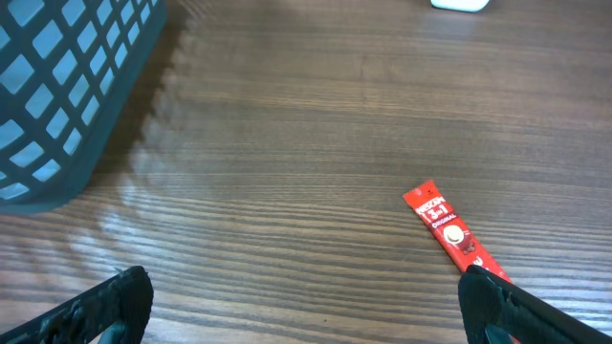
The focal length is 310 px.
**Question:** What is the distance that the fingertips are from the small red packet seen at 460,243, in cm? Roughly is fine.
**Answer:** It measures 22 cm.

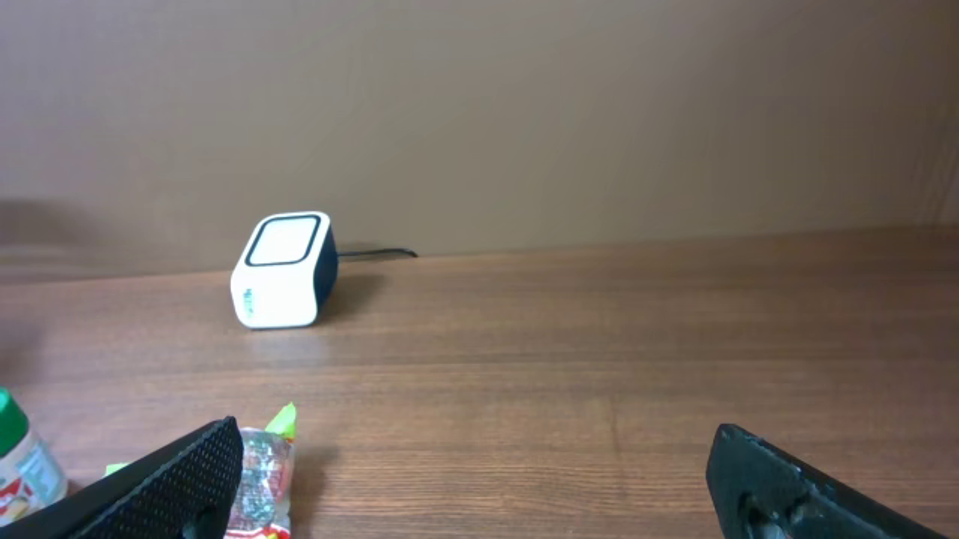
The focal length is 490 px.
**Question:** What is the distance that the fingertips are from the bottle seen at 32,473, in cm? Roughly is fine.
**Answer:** It measures 36 cm.

